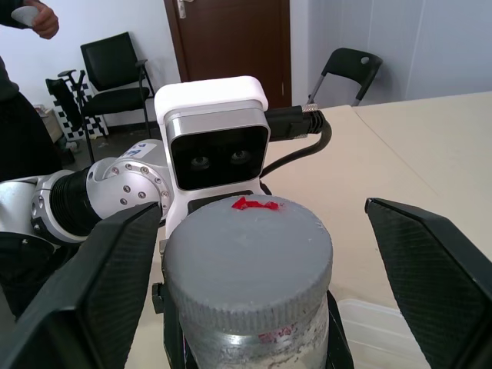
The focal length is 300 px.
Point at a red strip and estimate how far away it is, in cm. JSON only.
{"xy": [241, 204], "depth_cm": 9.9}
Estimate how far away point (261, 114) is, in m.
0.12
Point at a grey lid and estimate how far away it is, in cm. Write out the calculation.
Pixel: (247, 270)
Opposite edges: (165, 271), (331, 257)
Span in the image = √((331 − 165)² + (271 − 257)²) = 167 px
True span ≈ 4.3 cm
Depth = focal length × true span / span in the image = 300 × 4.3 / 167 = 7.7 cm
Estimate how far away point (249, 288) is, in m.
0.07
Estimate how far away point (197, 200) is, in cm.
15.3
